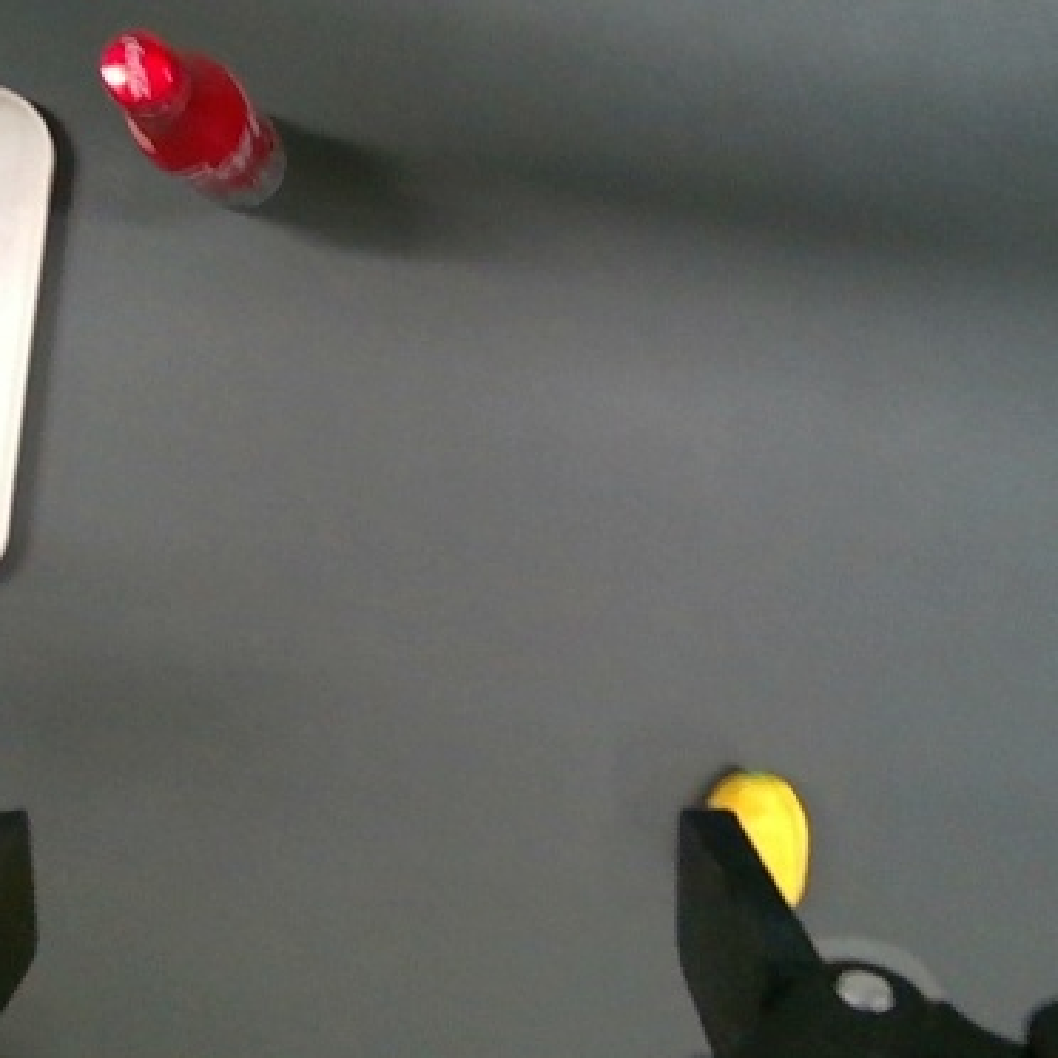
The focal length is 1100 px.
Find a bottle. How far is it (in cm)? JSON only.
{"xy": [191, 118], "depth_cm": 42.7}
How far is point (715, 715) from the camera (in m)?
0.60
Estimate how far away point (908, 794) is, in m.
0.60
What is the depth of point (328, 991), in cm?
61.5
